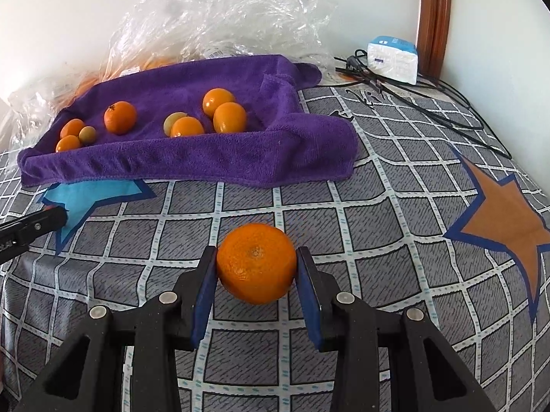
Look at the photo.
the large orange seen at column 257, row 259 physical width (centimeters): 3.7
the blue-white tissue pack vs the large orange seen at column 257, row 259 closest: large orange
